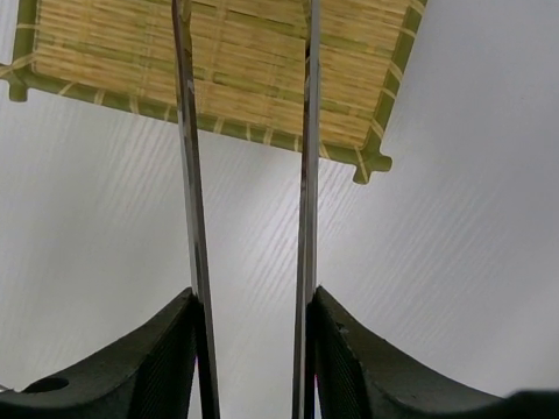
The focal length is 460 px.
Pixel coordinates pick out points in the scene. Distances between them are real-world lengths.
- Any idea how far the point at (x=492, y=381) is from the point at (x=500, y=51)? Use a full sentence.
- As the crow flies, the point at (x=492, y=381) to the point at (x=500, y=51) is 232mm.
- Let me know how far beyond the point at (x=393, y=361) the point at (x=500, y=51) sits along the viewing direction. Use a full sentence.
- Along the optical axis, the point at (x=500, y=51) is offset behind the point at (x=393, y=361) by 176mm.
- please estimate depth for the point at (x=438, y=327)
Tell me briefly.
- From the lens, the point at (x=438, y=327) is about 323mm away.
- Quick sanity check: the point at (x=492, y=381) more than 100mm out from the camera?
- yes
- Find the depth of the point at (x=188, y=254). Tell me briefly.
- From the lens, the point at (x=188, y=254) is about 305mm away.
